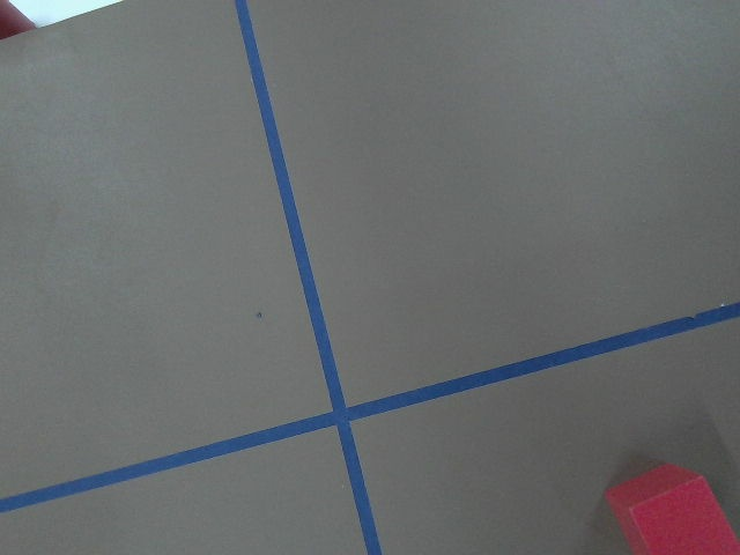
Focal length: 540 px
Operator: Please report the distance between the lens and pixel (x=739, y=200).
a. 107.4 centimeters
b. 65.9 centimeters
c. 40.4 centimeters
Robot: c
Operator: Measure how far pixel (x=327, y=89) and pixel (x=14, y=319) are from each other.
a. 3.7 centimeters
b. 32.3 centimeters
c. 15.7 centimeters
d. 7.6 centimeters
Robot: b
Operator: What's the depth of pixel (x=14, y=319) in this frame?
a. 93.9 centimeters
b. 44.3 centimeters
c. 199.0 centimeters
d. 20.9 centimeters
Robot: b
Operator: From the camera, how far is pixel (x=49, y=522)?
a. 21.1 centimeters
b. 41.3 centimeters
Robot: b
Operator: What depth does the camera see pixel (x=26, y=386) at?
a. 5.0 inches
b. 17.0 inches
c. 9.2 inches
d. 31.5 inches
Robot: b
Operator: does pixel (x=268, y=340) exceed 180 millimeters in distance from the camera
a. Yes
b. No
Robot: a
